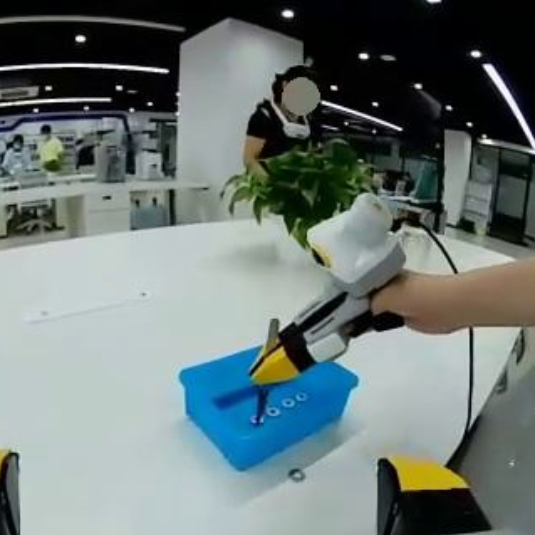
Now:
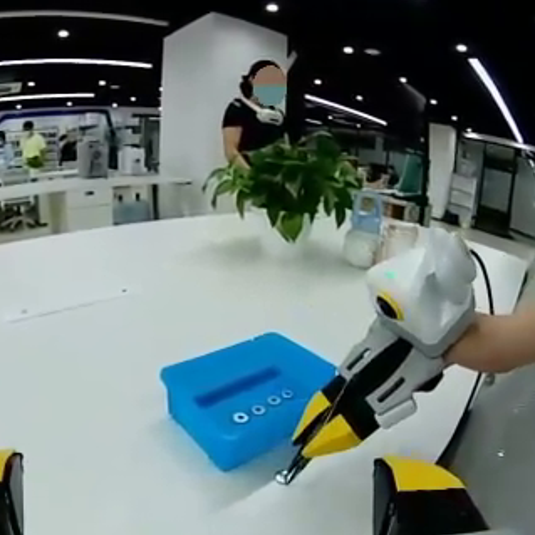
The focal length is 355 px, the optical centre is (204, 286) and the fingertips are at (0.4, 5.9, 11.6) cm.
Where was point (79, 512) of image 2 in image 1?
[93, 508]
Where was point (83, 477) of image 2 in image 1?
[98, 474]
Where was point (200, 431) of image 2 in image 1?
[217, 432]
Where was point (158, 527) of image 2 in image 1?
[173, 523]
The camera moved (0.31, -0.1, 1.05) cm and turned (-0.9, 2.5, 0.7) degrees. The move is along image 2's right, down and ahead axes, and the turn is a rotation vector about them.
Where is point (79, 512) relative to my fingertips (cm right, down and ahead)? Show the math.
Same point in image 1: (93, 508)
Lens distortion: too large to triangulate
Depth ≈ 24.0 cm
Right of the camera ≈ -10.4 cm
Down from the camera ≈ 18.9 cm
From the fingertips = (right, down, depth) - fingertips = (-10.4, 18.9, 24.0) - (0.4, 5.9, 11.6) = (-10.8, 13.0, 12.4) cm
Between the fingers? no
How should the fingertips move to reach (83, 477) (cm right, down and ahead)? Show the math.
Same point in image 1: (98, 474)
Lens distortion: too large to triangulate
Depth ≈ 27.7 cm
Right of the camera ≈ -11.1 cm
Down from the camera ≈ 17.4 cm
From the fingertips = (right, down, depth) - fingertips = (-11.1, 17.4, 27.7) - (0.4, 5.9, 11.6) = (-11.5, 11.5, 16.1) cm
Between the fingers? no
